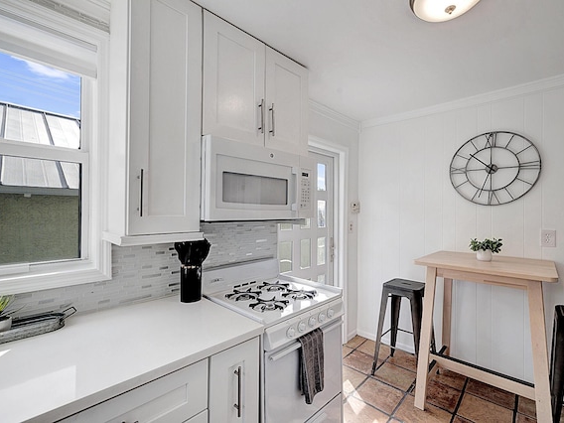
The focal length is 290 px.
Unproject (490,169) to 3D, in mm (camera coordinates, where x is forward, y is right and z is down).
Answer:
(2321, 1730, -349)

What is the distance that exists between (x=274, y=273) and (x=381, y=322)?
3.64ft

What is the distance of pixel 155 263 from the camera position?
162cm

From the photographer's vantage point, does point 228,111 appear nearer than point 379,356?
Yes

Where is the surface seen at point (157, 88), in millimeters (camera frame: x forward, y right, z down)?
(1314, -556, -550)

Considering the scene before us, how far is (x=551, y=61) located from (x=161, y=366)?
9.03 ft

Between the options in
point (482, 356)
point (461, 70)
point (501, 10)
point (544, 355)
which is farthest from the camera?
point (482, 356)

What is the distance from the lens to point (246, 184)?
1574 mm

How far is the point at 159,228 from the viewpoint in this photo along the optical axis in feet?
4.34

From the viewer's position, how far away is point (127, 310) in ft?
4.78

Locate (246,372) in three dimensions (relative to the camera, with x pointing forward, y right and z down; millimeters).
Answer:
(1222, -146, 682)

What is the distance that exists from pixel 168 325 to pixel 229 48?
55.9 inches

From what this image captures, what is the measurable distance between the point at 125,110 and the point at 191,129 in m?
0.28

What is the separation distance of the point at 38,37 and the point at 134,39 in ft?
1.53

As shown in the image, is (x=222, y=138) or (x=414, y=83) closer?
(x=222, y=138)

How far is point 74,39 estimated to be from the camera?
1392 millimetres

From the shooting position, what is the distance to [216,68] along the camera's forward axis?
1.51 metres

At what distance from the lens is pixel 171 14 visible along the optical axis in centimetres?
135

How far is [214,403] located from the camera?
1.12 meters

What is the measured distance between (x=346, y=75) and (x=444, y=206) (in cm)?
147

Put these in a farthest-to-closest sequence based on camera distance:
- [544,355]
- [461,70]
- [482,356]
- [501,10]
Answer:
[482,356], [461,70], [544,355], [501,10]

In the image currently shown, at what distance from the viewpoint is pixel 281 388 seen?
136 cm

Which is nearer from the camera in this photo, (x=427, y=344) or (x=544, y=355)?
(x=544, y=355)
